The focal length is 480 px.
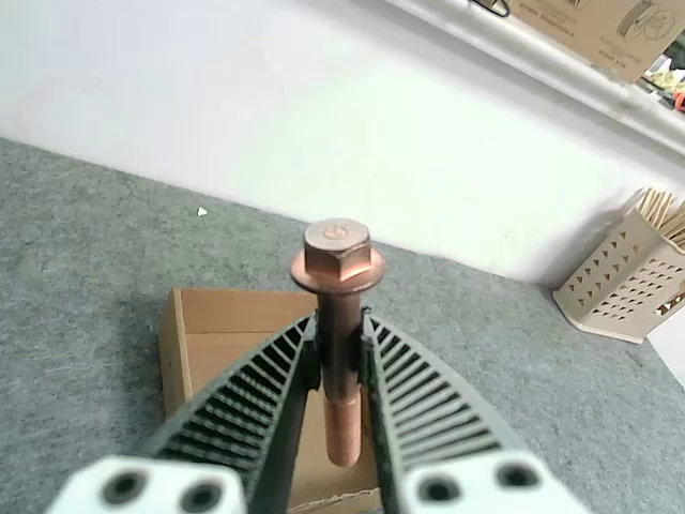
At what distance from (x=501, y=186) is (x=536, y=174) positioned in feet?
0.135

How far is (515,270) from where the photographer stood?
0.659m

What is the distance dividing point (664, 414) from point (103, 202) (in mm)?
667

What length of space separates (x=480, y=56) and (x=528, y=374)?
0.327 m

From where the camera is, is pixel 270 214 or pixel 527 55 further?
pixel 270 214

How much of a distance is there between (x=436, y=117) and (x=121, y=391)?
368mm

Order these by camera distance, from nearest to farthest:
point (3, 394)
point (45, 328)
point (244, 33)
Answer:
1. point (3, 394)
2. point (45, 328)
3. point (244, 33)

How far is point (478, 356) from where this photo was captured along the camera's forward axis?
0.505 m

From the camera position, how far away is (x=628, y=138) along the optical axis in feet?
1.770

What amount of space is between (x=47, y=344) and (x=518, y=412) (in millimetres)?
403

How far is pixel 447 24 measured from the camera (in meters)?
0.405

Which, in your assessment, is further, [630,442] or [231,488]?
[630,442]

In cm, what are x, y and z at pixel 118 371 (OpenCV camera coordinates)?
(-14.7, 7.5, 31.9)

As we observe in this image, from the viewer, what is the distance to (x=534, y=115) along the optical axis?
49.9cm

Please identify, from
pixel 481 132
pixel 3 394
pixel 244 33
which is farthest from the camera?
pixel 481 132

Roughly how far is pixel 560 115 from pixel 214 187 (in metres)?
0.365

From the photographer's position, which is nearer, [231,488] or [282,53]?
[231,488]

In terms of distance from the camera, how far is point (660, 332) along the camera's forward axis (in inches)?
30.02

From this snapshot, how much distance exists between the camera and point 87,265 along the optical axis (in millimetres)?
371

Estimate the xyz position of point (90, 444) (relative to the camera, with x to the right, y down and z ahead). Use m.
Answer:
(-0.145, 0.108, 0.279)

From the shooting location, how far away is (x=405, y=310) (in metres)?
0.507

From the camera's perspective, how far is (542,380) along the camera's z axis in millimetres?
525

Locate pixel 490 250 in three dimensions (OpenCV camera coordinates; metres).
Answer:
(0.191, -0.008, 0.624)
